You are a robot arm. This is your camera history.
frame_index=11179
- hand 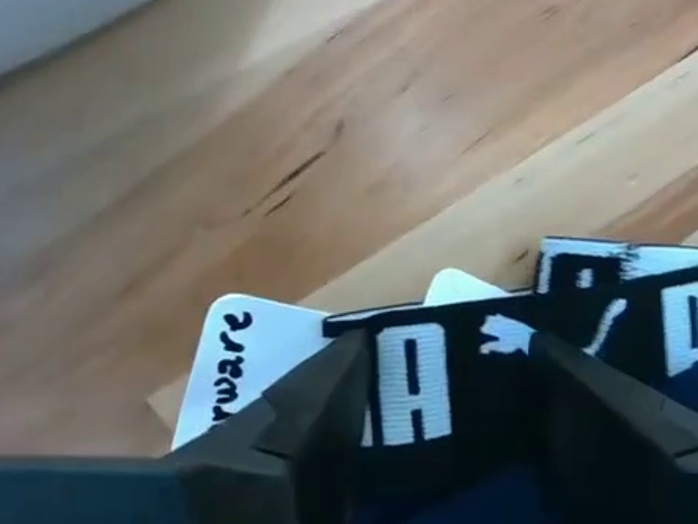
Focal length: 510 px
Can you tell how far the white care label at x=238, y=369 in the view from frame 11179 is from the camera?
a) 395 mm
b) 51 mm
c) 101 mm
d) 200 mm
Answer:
c
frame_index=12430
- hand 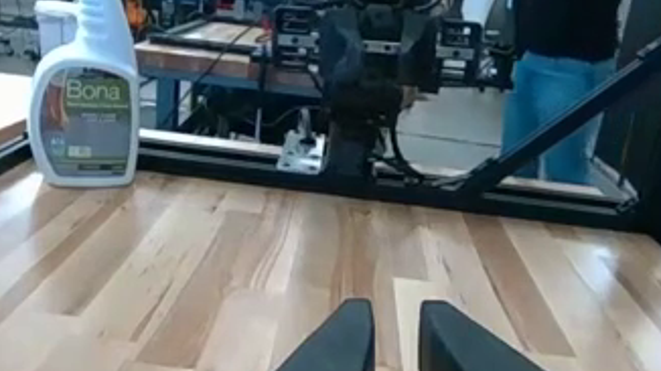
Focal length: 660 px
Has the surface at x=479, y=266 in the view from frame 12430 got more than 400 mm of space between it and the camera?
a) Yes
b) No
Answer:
a
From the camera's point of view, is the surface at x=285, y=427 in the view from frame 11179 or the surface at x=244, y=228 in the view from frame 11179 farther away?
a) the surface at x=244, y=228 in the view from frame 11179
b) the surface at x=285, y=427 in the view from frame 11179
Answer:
a
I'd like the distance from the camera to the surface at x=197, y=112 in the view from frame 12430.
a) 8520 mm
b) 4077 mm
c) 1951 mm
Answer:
c
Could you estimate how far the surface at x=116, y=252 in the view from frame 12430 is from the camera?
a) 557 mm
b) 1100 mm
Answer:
a
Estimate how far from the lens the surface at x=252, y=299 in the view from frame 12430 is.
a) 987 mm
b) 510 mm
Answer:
b
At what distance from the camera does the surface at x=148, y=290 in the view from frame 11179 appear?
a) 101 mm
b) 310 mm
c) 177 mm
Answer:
a
